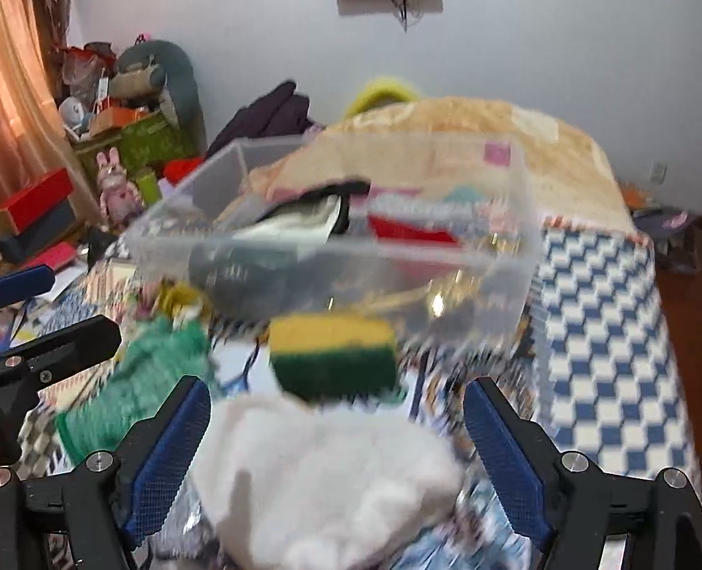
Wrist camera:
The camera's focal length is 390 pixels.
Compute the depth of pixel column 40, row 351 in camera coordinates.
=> ~10.6 cm
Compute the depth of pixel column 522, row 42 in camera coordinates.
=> ~117.6 cm
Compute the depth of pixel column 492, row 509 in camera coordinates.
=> ~14.4 cm
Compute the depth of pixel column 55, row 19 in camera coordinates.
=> ~122.6 cm
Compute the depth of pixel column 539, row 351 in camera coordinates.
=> ~20.5 cm
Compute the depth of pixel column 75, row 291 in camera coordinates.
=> ~33.0 cm
